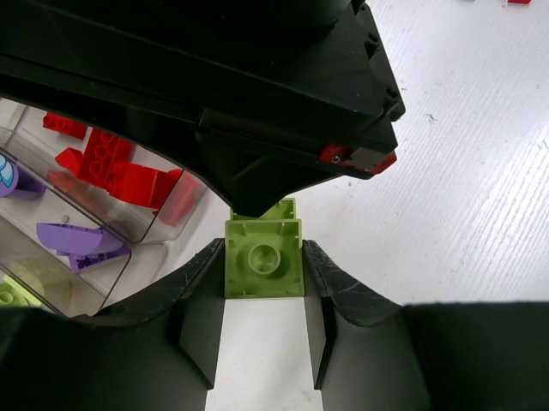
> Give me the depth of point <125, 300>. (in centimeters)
The z-distance from the camera to point <125, 300> is 8.2 cm.
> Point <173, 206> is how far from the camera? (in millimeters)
The distance from the camera to point <173, 206> is 277 mm.
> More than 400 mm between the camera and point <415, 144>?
No
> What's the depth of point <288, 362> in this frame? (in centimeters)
The range from the camera to point <288, 362> is 29.1 cm.
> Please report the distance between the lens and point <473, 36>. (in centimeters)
Point <473, 36> lies at roughly 27.8 cm from the camera.
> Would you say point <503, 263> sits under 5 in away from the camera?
No
